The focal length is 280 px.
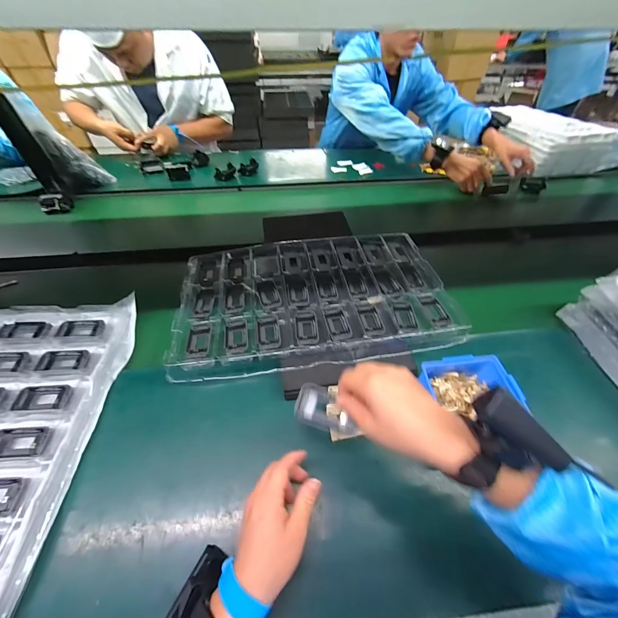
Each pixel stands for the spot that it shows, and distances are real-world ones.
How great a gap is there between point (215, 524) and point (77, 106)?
4.424 ft

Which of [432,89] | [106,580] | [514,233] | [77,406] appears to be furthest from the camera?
[432,89]

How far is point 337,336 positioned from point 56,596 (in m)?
0.449

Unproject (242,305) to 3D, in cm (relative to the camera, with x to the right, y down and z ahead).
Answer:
(-12.6, -0.6, 52.6)

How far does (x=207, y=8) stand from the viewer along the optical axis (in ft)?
4.285

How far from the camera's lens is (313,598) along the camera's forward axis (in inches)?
12.96

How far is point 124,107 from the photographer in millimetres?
1003

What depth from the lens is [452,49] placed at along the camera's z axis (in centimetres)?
205.1

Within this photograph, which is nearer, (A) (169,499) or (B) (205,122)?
(A) (169,499)

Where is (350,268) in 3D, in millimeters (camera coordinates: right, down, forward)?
(89, -88, 606)

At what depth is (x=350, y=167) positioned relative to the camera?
41.36 inches

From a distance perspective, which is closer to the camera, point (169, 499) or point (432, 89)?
point (169, 499)

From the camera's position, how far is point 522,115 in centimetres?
112.0

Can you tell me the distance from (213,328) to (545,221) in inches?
50.69

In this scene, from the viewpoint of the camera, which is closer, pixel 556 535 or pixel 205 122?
pixel 556 535

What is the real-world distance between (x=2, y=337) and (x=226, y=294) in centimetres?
36.5

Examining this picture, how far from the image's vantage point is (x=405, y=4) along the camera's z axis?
122.8 cm

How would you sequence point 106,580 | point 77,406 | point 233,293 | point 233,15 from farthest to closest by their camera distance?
point 233,15, point 233,293, point 77,406, point 106,580

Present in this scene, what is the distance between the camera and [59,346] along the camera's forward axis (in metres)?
0.473

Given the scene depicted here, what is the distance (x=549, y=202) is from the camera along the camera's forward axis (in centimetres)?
100.3

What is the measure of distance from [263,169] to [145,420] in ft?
2.951

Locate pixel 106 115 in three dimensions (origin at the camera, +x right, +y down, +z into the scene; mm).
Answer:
(-770, -736, 1060)

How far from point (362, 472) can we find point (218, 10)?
1.982 metres
